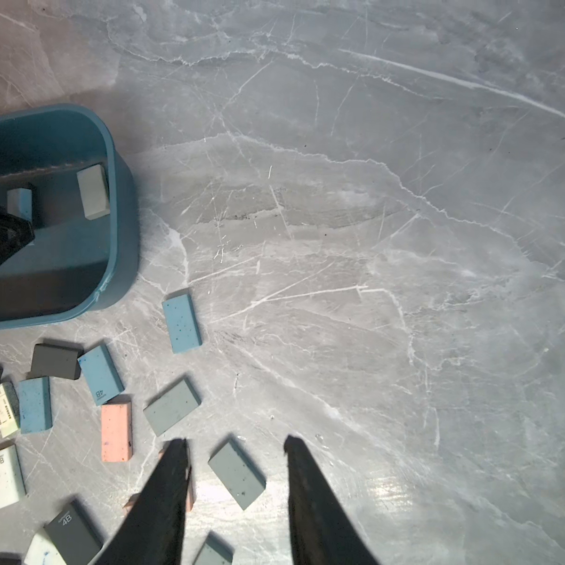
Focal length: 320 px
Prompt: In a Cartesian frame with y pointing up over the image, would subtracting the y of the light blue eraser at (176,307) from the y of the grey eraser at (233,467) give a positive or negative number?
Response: Negative

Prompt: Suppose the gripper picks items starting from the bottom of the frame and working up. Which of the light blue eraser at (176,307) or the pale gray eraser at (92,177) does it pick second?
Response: The pale gray eraser

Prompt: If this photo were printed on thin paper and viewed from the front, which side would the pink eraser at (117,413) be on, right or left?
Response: Left

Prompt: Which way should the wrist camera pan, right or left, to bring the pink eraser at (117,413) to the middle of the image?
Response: Left

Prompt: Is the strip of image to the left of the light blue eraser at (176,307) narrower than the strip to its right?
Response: Yes

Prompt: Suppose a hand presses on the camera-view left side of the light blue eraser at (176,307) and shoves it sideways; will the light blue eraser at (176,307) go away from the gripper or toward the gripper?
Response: Toward the gripper

